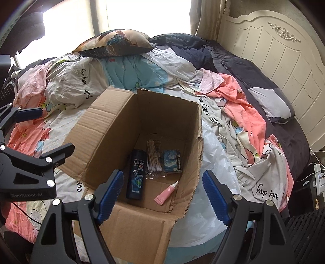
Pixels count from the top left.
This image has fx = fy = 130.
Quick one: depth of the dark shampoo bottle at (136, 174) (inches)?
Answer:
11.5 in.
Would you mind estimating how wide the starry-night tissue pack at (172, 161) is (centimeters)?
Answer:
4.4 cm.
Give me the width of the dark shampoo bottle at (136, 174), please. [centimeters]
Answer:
3.9 cm.
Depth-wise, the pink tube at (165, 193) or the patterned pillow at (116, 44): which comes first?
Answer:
The pink tube.
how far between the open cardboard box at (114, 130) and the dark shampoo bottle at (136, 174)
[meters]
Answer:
0.125 m.
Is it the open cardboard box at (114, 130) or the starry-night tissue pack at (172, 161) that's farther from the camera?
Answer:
The starry-night tissue pack.
